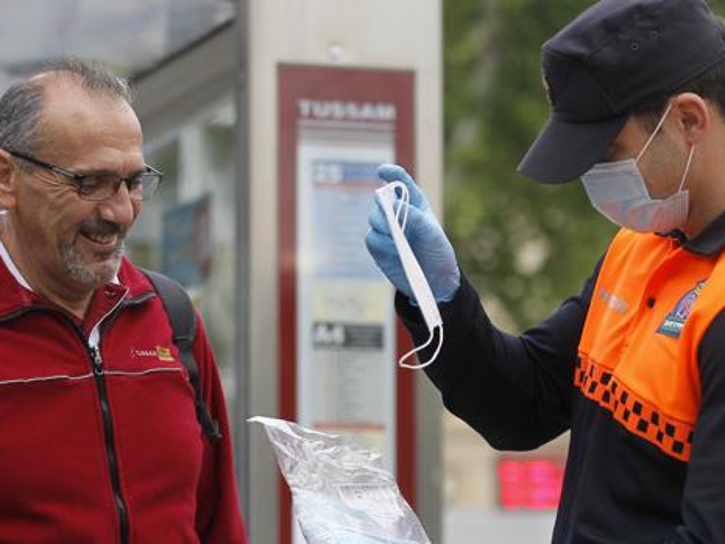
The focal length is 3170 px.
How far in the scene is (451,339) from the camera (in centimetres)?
558

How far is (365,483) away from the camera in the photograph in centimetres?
542

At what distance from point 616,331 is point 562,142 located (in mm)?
344

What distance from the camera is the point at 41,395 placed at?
553 centimetres

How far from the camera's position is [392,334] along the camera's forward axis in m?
10.4

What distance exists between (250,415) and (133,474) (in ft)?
14.7

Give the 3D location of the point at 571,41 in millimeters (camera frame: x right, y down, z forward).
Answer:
(338, -373, 5132)

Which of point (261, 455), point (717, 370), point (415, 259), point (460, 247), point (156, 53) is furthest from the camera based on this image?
point (460, 247)

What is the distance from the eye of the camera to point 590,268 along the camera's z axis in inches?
1018

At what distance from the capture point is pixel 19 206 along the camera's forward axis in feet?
19.0

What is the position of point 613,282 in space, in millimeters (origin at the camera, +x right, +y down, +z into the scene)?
(439, 19, 5550)

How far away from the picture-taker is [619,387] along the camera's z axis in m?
5.08

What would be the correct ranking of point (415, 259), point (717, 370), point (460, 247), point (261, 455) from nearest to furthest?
1. point (717, 370)
2. point (415, 259)
3. point (261, 455)
4. point (460, 247)

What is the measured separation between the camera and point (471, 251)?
2644 centimetres

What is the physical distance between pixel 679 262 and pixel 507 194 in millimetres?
20927

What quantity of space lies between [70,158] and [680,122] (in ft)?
4.02

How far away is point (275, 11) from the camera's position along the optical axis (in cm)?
1016

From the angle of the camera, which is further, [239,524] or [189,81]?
[189,81]

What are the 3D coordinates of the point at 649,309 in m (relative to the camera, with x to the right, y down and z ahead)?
(0.47, 0.06, 5.18)

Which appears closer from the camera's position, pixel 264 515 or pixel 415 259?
pixel 415 259

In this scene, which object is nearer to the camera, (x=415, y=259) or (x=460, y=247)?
(x=415, y=259)

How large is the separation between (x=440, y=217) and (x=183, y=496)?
461cm

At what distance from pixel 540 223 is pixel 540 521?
5858 mm
